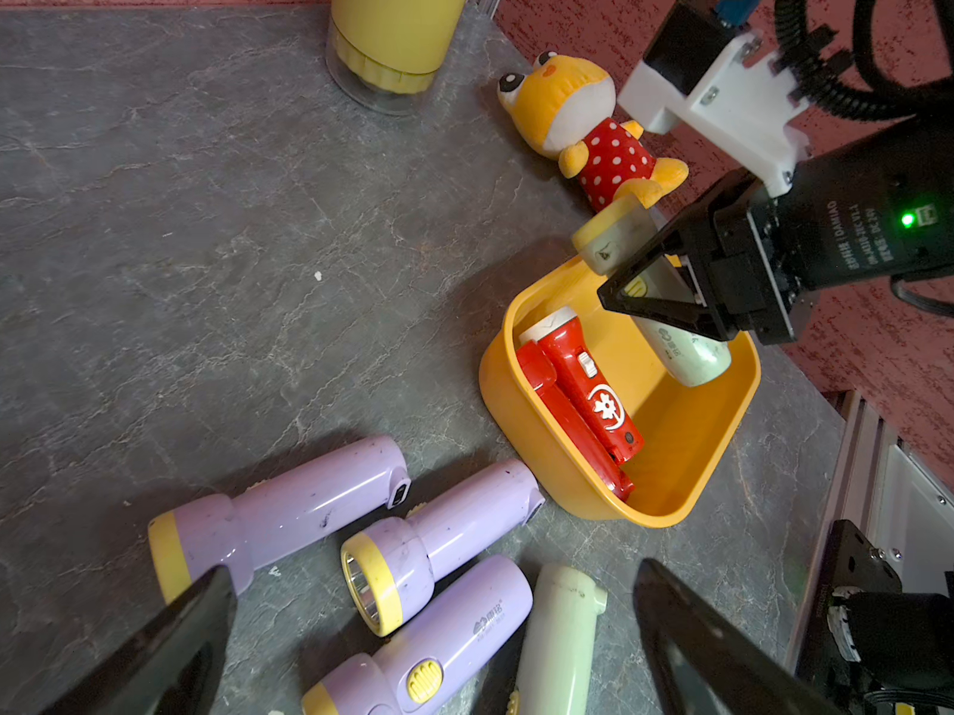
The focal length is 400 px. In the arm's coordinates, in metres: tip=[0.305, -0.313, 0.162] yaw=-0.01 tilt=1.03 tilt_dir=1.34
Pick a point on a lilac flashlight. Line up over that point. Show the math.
Lilac flashlight: pixel (400, 555)
Spot straight below the gripper: (336, 594)
Offset right in the image ~ 0.022 m
Offset up in the image ~ 0.015 m
Image right, in the arm's axes = (cos(yaw), sin(yaw)) = (cos(-0.01), sin(-0.01)) = (1.000, -0.010)
Image up, in the arm's axes = (-sin(yaw), cos(yaw)) = (0.010, 1.000)
Move = offset right * image right + offset up * image up = 0.022 * (1.000, -0.010) + 0.015 * (0.010, 1.000) = (0.022, 0.015) m
Target = tip + move = (0.305, -0.313) + (0.022, 0.015) = (0.327, -0.298) m
Distance to move = sqrt(0.022**2 + 0.015**2) = 0.027 m
Already lined up (within 0.02 m)? 0.027 >= 0.02, so no
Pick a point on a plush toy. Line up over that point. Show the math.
Plush toy: pixel (560, 100)
Spot straight below the gripper: (336, 594)
Offset right in the image ~ 0.162 m
Offset up in the image ~ 0.410 m
Image right, in the arm's axes = (cos(yaw), sin(yaw)) = (cos(-0.01), sin(-0.01)) = (1.000, -0.010)
Image up, in the arm's axes = (-sin(yaw), cos(yaw)) = (0.010, 1.000)
Move = offset right * image right + offset up * image up = 0.162 * (1.000, -0.010) + 0.410 * (0.010, 1.000) = (0.166, 0.408) m
Target = tip + move = (0.305, -0.313) + (0.166, 0.408) = (0.471, 0.095) m
Distance to move = sqrt(0.166**2 + 0.408**2) = 0.440 m
Already lined up (within 0.02 m)? 0.440 >= 0.02, so no
